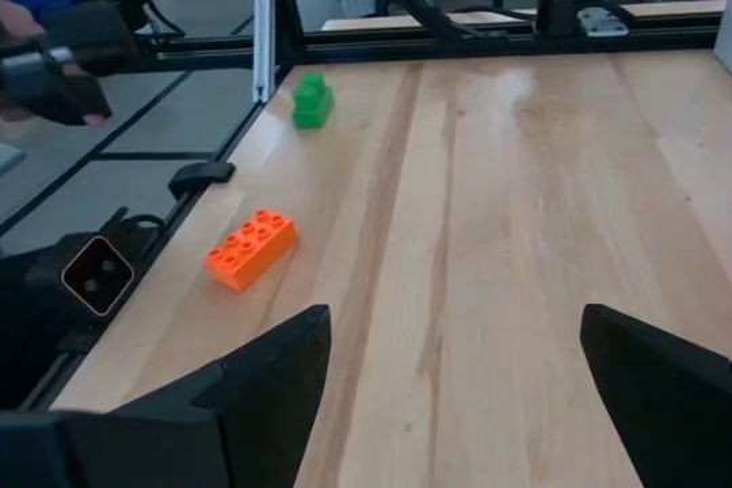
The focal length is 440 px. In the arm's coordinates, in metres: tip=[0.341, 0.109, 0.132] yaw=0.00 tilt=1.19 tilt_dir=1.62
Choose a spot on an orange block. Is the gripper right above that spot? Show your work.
Orange block: pixel (239, 259)
Spot straight below the gripper: below the image
Gap right in the image ≈ -0.146 m
Gap up in the image ≈ 0.150 m
Image right, in the arm's axes = (cos(yaw), sin(yaw)) = (cos(0.00), sin(0.00)) = (1.000, 0.000)
Image up, in the arm's axes = (-sin(yaw), cos(yaw)) = (0.000, 1.000)
Move = gap right * image right + gap up * image up = -0.146 * (1.000, 0.000) + 0.150 * (0.000, 1.000) = (-0.146, 0.150) m
Target = tip + move = (0.341, 0.109) + (-0.146, 0.150) = (0.195, 0.259) m
Length of the move = sqrt((-0.146)^2 + 0.150^2) = 0.209 m
Lined up (within 0.02 m)? 0.209 >= 0.02, so no
